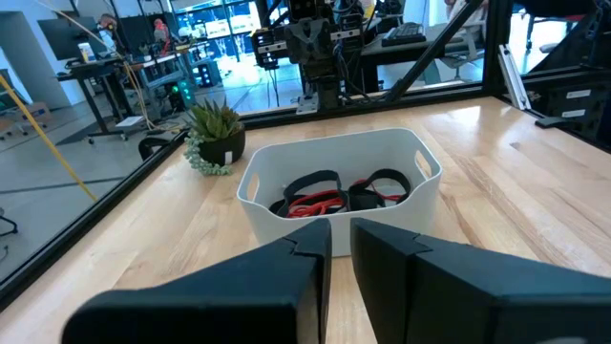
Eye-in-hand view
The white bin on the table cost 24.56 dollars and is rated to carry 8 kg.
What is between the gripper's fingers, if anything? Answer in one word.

Nothing

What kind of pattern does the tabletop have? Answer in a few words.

Light wood grain

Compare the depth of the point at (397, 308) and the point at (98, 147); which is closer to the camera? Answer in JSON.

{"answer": "point at (397, 308)"}

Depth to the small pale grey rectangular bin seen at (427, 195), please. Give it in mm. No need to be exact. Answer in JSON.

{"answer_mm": 280}

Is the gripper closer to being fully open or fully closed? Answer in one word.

Closed

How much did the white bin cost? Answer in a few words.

24.56 dollars

